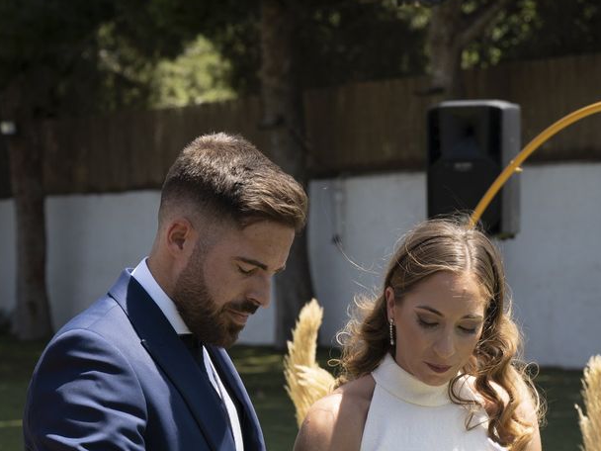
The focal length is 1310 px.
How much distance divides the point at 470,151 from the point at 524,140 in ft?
26.3

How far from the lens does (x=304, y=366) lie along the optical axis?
4.97 metres

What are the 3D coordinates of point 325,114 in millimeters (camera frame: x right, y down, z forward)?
(362, -1599, 18772)

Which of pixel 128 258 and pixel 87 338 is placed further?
pixel 128 258

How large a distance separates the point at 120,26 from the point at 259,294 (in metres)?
17.7

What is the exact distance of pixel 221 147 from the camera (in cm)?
261

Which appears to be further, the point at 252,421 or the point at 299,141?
the point at 299,141

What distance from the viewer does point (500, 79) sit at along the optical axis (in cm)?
1649

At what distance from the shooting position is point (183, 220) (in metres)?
2.52

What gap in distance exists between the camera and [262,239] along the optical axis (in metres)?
2.53

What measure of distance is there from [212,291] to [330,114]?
1630cm

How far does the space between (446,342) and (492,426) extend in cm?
29

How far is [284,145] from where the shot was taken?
17.7 metres

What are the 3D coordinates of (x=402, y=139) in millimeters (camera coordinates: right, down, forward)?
(1389, -1161, 17729)

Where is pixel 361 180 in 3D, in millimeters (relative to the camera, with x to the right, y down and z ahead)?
(853, -631, 18334)

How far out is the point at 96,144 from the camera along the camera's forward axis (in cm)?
2293

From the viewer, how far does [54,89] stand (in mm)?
22410

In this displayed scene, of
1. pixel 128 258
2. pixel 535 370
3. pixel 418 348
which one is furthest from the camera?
pixel 128 258

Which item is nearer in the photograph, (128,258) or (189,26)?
(189,26)

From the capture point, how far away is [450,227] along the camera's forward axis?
3539 mm

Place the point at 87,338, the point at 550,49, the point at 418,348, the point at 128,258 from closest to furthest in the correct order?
the point at 87,338 → the point at 418,348 → the point at 550,49 → the point at 128,258

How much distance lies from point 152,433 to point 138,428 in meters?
0.06

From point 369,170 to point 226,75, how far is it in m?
3.96
